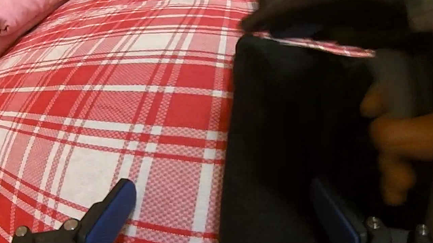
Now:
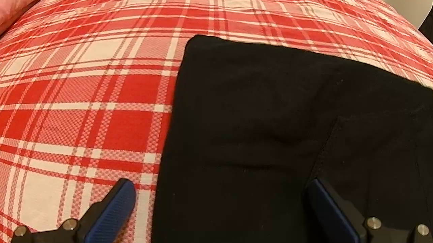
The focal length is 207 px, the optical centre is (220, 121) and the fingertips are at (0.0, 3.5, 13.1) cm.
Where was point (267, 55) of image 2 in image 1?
[311, 54]
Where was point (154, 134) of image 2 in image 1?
[215, 115]
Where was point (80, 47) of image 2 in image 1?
[127, 38]
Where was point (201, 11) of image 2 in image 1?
[242, 14]
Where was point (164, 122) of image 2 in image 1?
[223, 105]
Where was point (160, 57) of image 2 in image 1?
[212, 51]
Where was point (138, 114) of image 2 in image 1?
[197, 97]
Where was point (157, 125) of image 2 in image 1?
[217, 107]
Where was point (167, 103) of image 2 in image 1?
[225, 90]
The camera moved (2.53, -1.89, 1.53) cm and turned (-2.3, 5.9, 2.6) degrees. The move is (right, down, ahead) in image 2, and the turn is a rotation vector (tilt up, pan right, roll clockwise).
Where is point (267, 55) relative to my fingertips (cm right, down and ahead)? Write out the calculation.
Match in image 1: (311, 54)
Lens distortion: too large to triangulate
Depth by eye ≈ 16.5 cm
Right of the camera ≈ 4.0 cm
Down from the camera ≈ -5.6 cm
Offset = (right, down, depth) - fingertips = (4.0, -5.6, 16.5) - (0.0, 3.5, 13.1) = (4.0, -9.1, 3.4) cm
If I closed now, would that point be between the fingertips? no
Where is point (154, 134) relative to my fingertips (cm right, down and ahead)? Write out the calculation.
Match in image 1: (215, 115)
Lens distortion: small
Without the rotation = (215, 115) rotated by (2.3, -5.9, -2.6) degrees = (193, 107)
Disparity in x = 193 - 154 = 39 px
Pixels from centre = 193 - 220 = -27 px
Depth = (focal length × move right - pixels from centre × move ahead) / disparity = (207 × 2.53 - (-27) × 1.53) / 39 = (523.71 - (-41.31)) / 39 = 565.02 / 39 = 14.5 cm
Right of the camera ≈ -4.8 cm
Down from the camera ≈ 1.0 cm
Offset = (right, down, depth) - fingertips = (-4.8, 1.0, 14.5) - (0.0, 3.5, 13.1) = (-4.8, -2.5, 1.4) cm
If I closed now, would that point be between the fingertips? no
